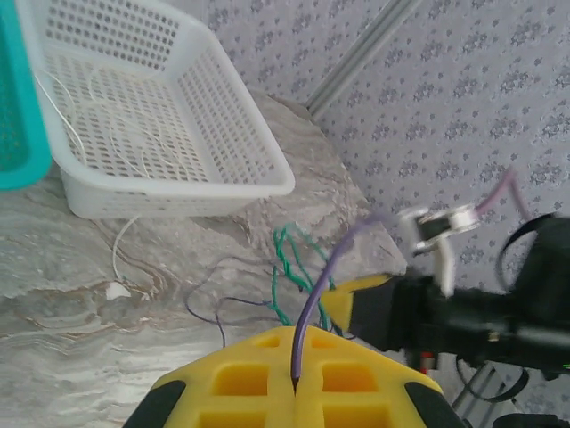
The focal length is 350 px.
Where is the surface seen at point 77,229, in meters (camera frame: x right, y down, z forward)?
(-0.207, 0.015, 0.339)

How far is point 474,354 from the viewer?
273 millimetres

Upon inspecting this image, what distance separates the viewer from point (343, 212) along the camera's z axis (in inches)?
27.24

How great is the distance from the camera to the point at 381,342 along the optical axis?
0.951 ft

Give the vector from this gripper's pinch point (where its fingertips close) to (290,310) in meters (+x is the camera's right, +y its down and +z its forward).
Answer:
(0.001, 0.089, 0.358)

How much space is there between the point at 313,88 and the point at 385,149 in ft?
0.828

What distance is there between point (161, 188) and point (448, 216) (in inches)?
9.31

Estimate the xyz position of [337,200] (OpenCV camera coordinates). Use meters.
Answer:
(0.096, -0.029, 0.707)

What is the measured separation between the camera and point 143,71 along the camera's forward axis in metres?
0.542

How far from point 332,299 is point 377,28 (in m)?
0.735

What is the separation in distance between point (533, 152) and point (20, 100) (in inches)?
29.95

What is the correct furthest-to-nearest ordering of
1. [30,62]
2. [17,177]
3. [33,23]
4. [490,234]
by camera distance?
[490,234] > [33,23] > [30,62] > [17,177]

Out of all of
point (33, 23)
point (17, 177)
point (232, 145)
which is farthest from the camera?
point (232, 145)

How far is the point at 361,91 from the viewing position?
2.874ft

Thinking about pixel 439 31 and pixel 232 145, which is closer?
pixel 232 145

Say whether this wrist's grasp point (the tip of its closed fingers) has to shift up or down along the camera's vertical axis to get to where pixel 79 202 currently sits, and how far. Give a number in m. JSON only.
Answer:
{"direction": "up", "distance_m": 0.046}

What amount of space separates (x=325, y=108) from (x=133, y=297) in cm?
75.4

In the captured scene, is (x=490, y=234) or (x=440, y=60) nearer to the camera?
(x=490, y=234)

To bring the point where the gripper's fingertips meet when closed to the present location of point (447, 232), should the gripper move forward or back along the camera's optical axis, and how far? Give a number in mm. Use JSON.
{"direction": "forward", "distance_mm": 184}

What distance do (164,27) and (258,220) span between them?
0.324 m

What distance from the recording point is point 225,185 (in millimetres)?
350

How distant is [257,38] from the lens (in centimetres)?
69.9

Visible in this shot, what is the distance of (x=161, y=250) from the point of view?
1.263 ft

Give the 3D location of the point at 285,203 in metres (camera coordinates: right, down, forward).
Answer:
(-0.007, -0.018, 0.588)

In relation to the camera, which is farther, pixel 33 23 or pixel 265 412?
pixel 33 23

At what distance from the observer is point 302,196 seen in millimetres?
635

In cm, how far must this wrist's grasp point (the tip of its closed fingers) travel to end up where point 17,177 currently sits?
22.9
